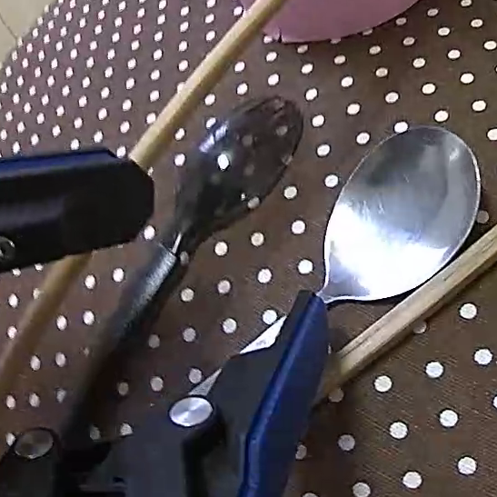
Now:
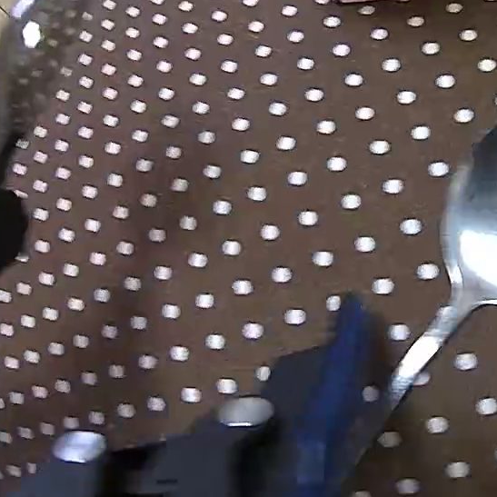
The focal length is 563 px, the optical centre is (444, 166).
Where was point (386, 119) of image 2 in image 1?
[297, 137]
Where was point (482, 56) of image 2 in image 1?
[389, 90]
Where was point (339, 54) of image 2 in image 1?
[271, 83]
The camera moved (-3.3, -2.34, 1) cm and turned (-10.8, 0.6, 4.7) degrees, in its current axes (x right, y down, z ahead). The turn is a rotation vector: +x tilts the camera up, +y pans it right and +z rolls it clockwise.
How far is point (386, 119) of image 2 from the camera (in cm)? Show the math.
In image 1: (297, 137)
Lens distortion: small
Corrected for the turn = (297, 137) rotated by (10.8, -0.6, -4.7) degrees = (280, 41)
Disparity in x = 280 − 386 = -106 px
Pixels from centre = 280 − 444 = -164 px
Depth = (focal length × move right − pixels from centre × move ahead) ÷ disparity = (563 × (-3.3) − (-164) × 1) ÷ (-106) = (-1857.9 − (-164)) ÷ (-106) = -1693.9 ÷ (-106) = 16.0 cm
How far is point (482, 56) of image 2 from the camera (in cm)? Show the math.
In image 1: (389, 90)
Lens distortion: small
Corrected for the turn = (389, 90) rotated by (10.8, -0.6, -4.7) degrees = (370, -17)
Disparity in x = 370 − 482 = -112 px
Pixels from centre = 370 − 444 = -74 px
Depth = (focal length × move right − pixels from centre × move ahead) ÷ disparity = (563 × (-3.3) − (-74) × 1) ÷ (-112) = (-1857.9 − (-74)) ÷ (-112) = -1783.9 ÷ (-112) = 15.9 cm
